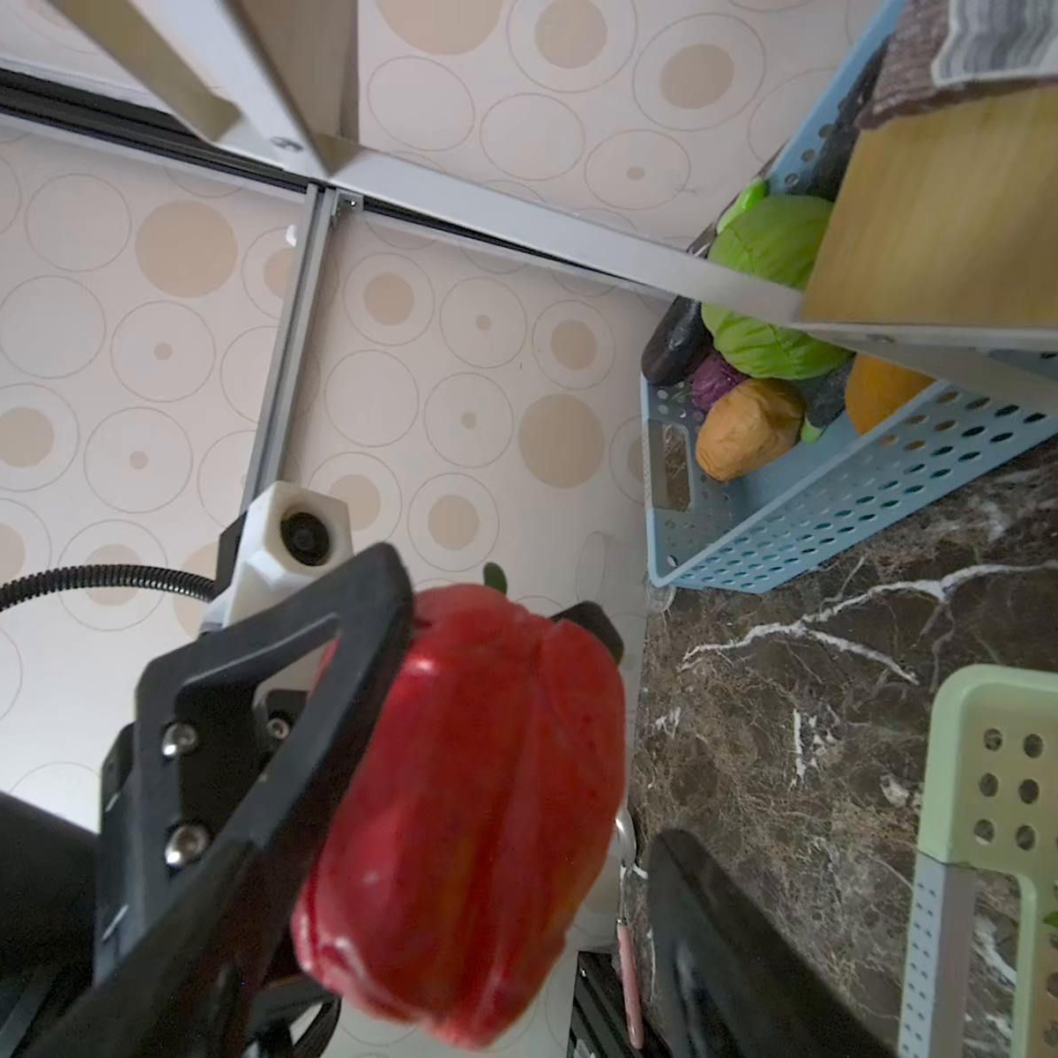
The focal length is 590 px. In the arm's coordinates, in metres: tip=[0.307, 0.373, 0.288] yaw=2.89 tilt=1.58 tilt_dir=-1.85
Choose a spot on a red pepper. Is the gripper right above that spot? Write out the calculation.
Red pepper: at (463, 857)
Where the gripper would land: (453, 861)
Error right in the picture ~ 0.000 m
Error up in the picture ~ 0.002 m
Picture right, in the arm's axes = (cos(yaw), sin(yaw)) = (cos(2.89), sin(2.89)) = (-0.969, 0.249)
Picture up, in the arm's axes = (-sin(yaw), cos(yaw)) = (-0.249, -0.969)
Move = error right * picture right + error up * picture up = 0.000 * (-0.969, 0.249) + 0.002 * (-0.249, -0.969) = (0.000, -0.002) m
Target = tip + move = (0.307, 0.373) + (0.000, -0.002) = (0.307, 0.371) m
Distance to move = sqrt(0.000**2 + (-0.002)**2) = 0.002 m
Lined up (within 0.02 m)? 0.002 < 0.02, so yes
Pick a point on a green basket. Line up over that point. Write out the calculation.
Green basket: at (1016, 721)
Where the gripper would land: (453, 861)
Error right in the picture ~ -0.011 m (measured in the arm's xy plane; from this camera angle, the point appears right of the landing spot)
Error up in the picture ~ 0.093 m
Picture right, in the arm's axes = (cos(yaw), sin(yaw)) = (cos(2.89), sin(2.89)) = (-0.969, 0.249)
Picture up, in the arm's axes = (-sin(yaw), cos(yaw)) = (-0.249, -0.969)
Move = error right * picture right + error up * picture up = -0.011 * (-0.969, 0.249) + 0.093 * (-0.249, -0.969) = (-0.012, -0.093) m
Target = tip + move = (0.307, 0.373) + (-0.012, -0.093) = (0.295, 0.280) m
Distance to move = sqrt((-0.012)**2 + (-0.093)**2) = 0.094 m
Already lined up (within 0.02 m)? 0.094 >= 0.02, so no
